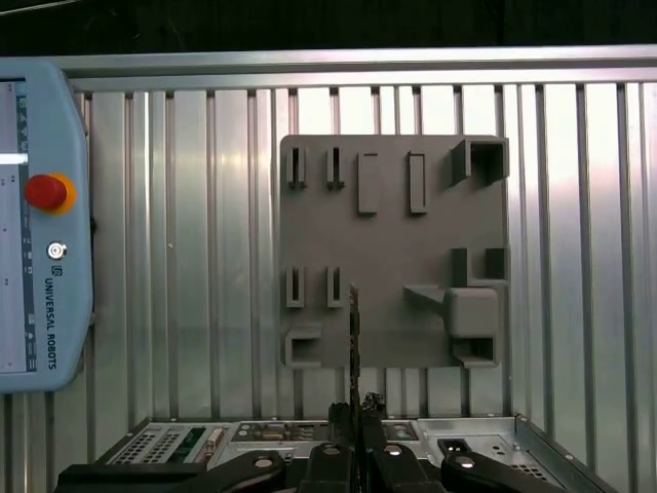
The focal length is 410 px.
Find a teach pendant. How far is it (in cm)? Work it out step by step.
Position in the image: (41, 226)
Opposite edges: (46, 61), (46, 390)
Apparent span = 390 - 61 = 329 px
Real span ≈ 29.0 cm
Distance = focal length · real span / apparent span = 410 · 29.0 / 329 = 36.1 cm
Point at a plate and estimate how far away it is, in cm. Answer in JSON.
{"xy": [395, 247], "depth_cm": 37.8}
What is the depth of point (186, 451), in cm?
31.5
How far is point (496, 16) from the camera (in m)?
1.125
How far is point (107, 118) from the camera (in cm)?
38.7
